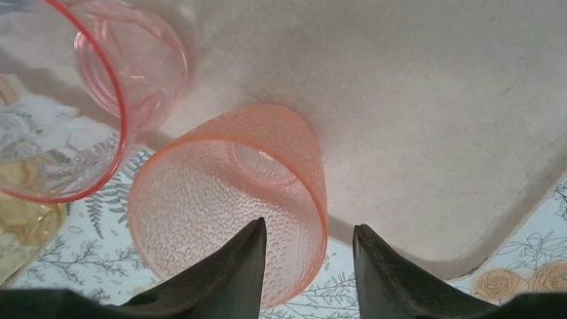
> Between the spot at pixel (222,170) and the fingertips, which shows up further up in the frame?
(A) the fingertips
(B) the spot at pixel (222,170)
B
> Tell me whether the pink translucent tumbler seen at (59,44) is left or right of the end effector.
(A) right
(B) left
B
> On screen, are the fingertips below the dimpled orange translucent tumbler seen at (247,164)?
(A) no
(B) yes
B
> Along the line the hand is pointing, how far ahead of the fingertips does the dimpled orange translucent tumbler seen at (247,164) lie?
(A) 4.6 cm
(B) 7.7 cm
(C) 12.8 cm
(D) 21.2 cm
B
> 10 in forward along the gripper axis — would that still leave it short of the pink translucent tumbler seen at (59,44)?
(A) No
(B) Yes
A
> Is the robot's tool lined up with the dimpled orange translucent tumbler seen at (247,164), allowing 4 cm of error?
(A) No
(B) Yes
A
